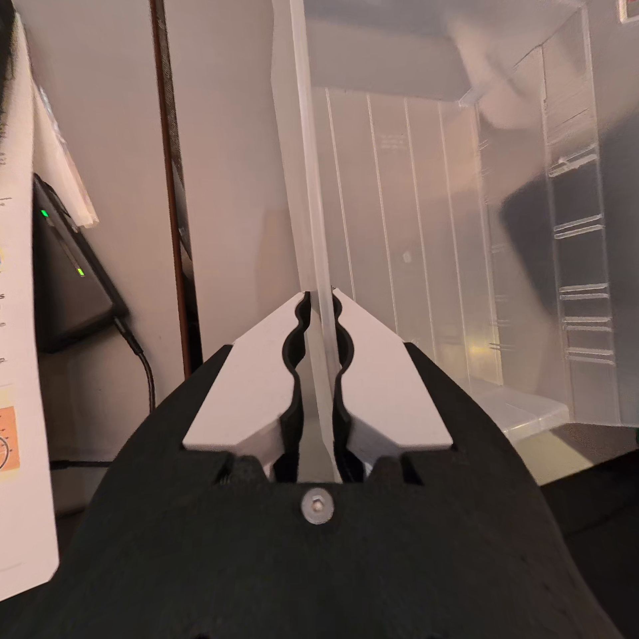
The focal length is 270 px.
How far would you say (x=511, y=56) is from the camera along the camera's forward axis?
0.20m

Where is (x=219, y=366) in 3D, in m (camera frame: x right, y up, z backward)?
(-0.032, -0.015, -0.085)

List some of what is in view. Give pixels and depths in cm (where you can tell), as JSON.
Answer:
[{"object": "brown vertical strip", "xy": [169, 173], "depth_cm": 25.1}, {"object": "clear plastic cabinet", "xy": [397, 224]}, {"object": "white printed sheet", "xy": [20, 345], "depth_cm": 16.2}]

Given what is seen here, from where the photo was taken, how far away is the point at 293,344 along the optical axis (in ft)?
0.33

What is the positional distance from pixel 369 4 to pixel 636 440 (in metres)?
0.52

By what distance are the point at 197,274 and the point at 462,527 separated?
0.25 metres

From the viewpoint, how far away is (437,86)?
21.0 centimetres

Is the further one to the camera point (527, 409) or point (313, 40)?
point (527, 409)

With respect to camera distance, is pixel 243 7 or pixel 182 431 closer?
pixel 182 431

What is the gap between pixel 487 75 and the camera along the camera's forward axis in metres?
0.21

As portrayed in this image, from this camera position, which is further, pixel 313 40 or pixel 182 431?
pixel 313 40

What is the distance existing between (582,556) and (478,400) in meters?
0.23

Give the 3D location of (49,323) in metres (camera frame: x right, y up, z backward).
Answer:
(-0.188, -0.003, -0.186)

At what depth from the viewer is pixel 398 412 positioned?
2.78 inches

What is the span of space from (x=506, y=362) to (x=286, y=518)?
0.872ft

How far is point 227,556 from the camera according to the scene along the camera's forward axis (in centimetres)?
4.3

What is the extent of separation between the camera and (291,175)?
15.6 cm

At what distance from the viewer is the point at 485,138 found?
0.23 meters
